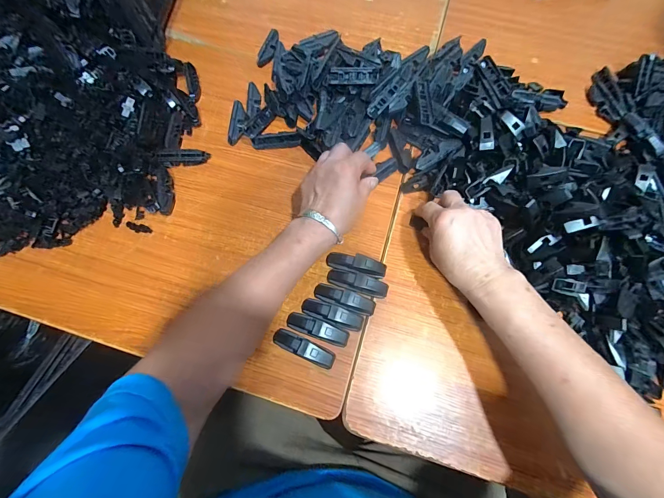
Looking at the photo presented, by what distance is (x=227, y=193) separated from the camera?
458 mm

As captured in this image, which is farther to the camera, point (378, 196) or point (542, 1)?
point (542, 1)

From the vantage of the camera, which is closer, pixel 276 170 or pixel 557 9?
pixel 276 170

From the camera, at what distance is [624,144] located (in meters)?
0.479

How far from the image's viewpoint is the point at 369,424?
34.8cm

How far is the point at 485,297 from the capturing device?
30.8 cm

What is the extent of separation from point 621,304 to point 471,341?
0.174 metres

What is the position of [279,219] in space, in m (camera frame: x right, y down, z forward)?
(-0.075, -0.042, 0.441)

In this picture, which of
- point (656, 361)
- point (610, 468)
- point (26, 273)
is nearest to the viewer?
point (610, 468)

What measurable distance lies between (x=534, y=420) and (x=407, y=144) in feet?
1.289

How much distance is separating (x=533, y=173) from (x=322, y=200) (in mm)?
260

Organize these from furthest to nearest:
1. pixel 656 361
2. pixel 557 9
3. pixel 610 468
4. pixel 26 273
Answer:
pixel 557 9, pixel 26 273, pixel 656 361, pixel 610 468

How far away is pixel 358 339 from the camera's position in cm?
37.8

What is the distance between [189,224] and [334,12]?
19.31 inches

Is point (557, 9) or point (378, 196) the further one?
point (557, 9)

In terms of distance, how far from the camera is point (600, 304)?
1.227 ft

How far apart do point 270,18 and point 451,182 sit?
0.482 metres

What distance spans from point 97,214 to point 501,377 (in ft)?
1.859

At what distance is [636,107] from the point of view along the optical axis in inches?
19.01

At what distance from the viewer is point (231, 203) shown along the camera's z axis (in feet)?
1.481

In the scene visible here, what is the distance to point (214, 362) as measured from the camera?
11.00 inches

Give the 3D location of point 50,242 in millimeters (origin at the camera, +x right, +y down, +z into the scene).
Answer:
(-383, -9, 425)

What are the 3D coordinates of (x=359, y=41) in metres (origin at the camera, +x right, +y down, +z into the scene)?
(0.050, -0.376, 0.565)
